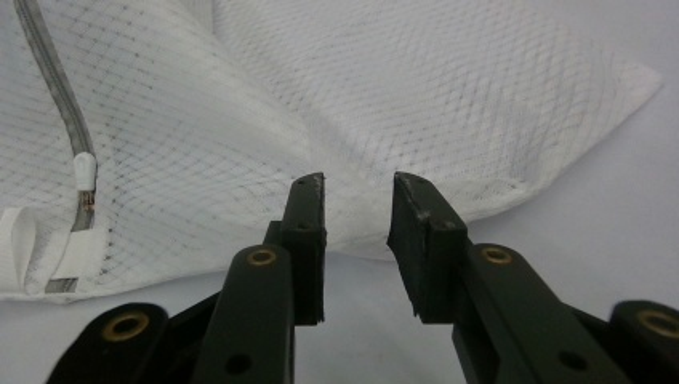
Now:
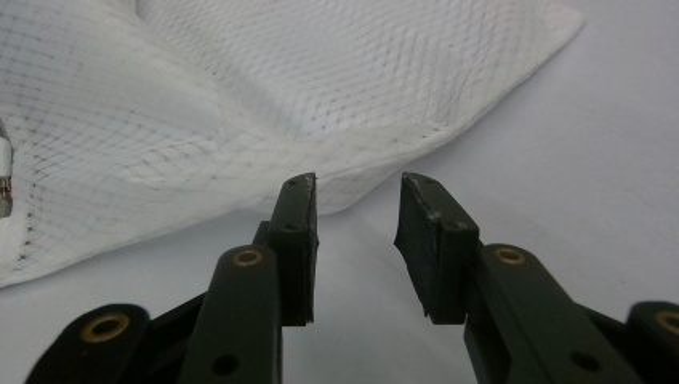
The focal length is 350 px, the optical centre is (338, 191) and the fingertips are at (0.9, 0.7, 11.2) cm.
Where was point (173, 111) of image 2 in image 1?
[255, 143]
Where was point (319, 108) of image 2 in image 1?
[392, 148]
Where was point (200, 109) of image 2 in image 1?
[283, 144]
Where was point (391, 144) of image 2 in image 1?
[471, 200]
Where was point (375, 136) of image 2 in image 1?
[453, 187]
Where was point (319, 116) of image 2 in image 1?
[392, 157]
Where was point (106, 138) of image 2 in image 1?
[189, 164]
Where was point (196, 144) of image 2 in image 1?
[281, 183]
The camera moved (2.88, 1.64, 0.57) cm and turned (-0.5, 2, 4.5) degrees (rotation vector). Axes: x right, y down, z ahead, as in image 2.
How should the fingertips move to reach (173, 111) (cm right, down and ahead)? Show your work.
In image 1: (255, 143)
Lens distortion: small
Without the rotation = (255, 143) rotated by (0.5, -2, -4.5) degrees = (238, 147)
Disparity in x = 238 − 173 = 65 px
Pixels from centre = 238 − 338 = -100 px
Depth = (focal length × move right − pixels from centre × move ahead) / disparity = (350 × 2.88 − (-100) × 0.57) / 65 = (1008 − (-57)) / 65 = 1065 / 65 = 16.4 cm
Right of the camera = (x − centre x) × depth / focal length = (173 − 338) × 16.4 / 350 = -7.7 cm
Down from the camera = (y − centre y) × depth / focal length = (111 − 191) × 16.4 / 350 = -3.7 cm
Offset = (right, down, depth) − fingertips = (-7.7, -3.7, 16.4) − (0.9, 0.7, 11.2) = (-8.6, -4.4, 5.2) cm
Between the fingers? no
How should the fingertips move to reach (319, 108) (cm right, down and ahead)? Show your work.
In image 1: (392, 148)
Lens distortion: small
Without the rotation = (392, 148) rotated by (0.5, -2, -4.5) degrees = (376, 141)
Disparity in x = 376 − 319 = 57 px
Pixels from centre = 376 − 338 = 38 px
Depth = (focal length × move right − pixels from centre × move ahead) / disparity = (350 × 2.88 − 38 × 0.57) / 57 = (1008 − 21.66) / 57 = 986.34 / 57 = 17.3 cm
Right of the camera = (x − centre x) × depth / focal length = (319 − 338) × 17.3 / 350 = -0.9 cm
Down from the camera = (y − centre y) × depth / focal length = (108 − 191) × 17.3 / 350 = -4.1 cm
Offset = (right, down, depth) − fingertips = (-0.9, -4.1, 17.3) − (0.9, 0.7, 11.2) = (-1.8, -4.8, 6.1) cm
Between the fingers? no
